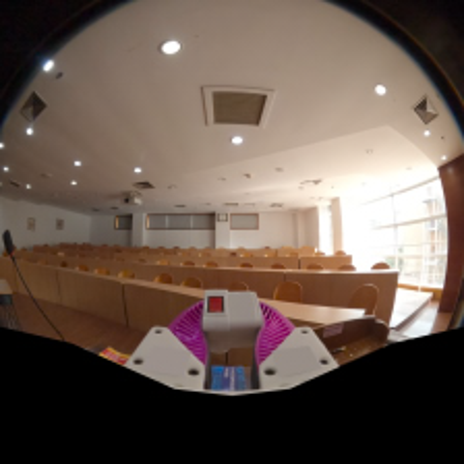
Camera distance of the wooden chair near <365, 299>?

147.1 centimetres

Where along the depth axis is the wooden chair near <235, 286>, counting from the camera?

249.0 centimetres

